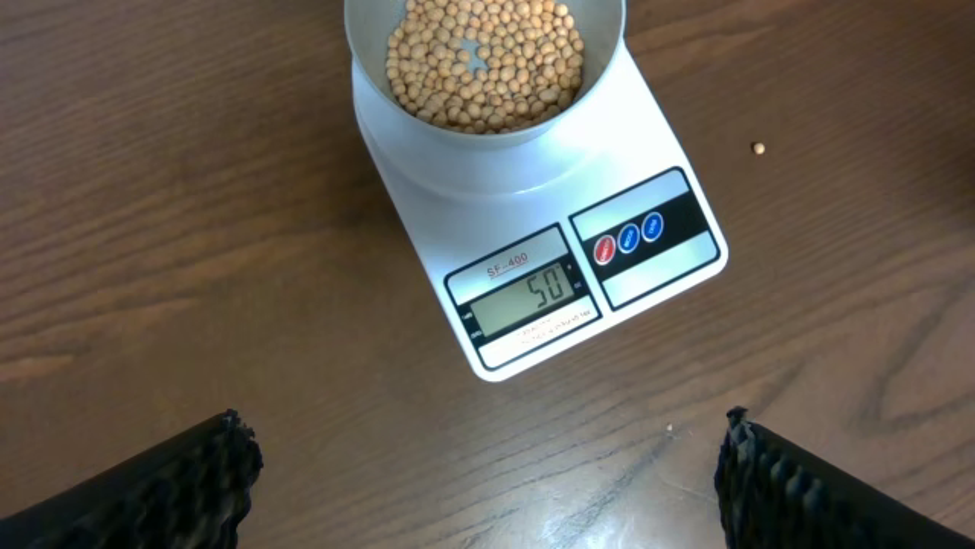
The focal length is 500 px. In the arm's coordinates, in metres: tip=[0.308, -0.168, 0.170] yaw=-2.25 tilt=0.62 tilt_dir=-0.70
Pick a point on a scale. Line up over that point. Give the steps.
Scale: pixel (524, 229)
Going straight down, the gripper lands at: (485, 389)
Gap right in the image ≈ 0.019 m
Gap up in the image ≈ 0.083 m
Image right, in the arm's axes = (cos(yaw), sin(yaw)) = (cos(-2.25), sin(-2.25)) = (-0.628, -0.778)
Image up, in the arm's axes = (-sin(yaw), cos(yaw)) = (0.778, -0.628)
Move = gap right × image right + gap up × image up = 0.019 × (-0.628, -0.778) + 0.083 × (0.778, -0.628) = (0.053, -0.067) m
Target = tip + move = (0.308, -0.168) + (0.053, -0.067) = (0.361, -0.235) m
Distance to move = √(0.053² + (-0.067)²) = 0.085 m
Lined up before the move (within 0.02 m)? 0.085 ≥ 0.02, so no
